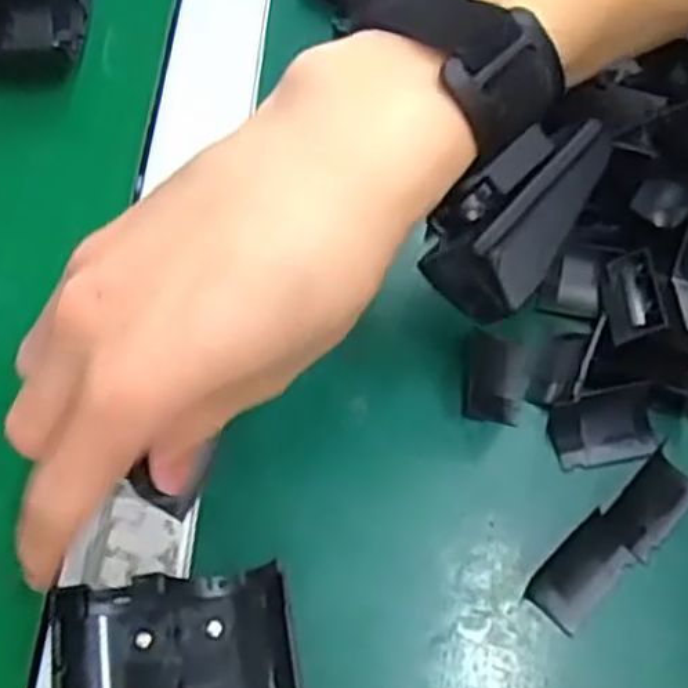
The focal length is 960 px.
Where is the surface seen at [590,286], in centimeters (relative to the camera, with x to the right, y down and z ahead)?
(8.6, -2.0, 34.2)

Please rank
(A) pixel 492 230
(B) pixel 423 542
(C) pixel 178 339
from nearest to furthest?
1. (C) pixel 178 339
2. (A) pixel 492 230
3. (B) pixel 423 542

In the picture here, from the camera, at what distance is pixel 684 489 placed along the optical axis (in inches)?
12.49

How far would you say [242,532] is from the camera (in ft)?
1.038

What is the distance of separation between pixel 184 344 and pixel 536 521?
5.39 inches

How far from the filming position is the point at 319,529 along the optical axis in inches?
12.43

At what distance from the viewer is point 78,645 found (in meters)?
0.284

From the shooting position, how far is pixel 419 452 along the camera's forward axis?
326 mm

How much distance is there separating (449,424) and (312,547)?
0.061 metres

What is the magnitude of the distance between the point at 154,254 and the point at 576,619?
0.166 m

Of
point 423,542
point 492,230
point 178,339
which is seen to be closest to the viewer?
point 178,339

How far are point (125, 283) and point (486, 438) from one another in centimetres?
14.0

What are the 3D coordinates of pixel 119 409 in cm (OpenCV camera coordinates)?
(-5.8, 1.7, 24.7)

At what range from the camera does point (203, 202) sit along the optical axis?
252mm

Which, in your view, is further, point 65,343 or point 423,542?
point 423,542

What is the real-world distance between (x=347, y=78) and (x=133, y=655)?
0.178m

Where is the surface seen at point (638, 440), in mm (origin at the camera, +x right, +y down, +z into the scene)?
(95, 30, 324)

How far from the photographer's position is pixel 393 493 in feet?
1.049

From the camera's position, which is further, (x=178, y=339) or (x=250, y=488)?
(x=250, y=488)

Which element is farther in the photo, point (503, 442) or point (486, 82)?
point (503, 442)

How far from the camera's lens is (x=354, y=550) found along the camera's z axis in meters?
0.313

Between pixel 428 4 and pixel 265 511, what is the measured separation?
16.7 centimetres

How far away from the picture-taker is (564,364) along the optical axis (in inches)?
13.38
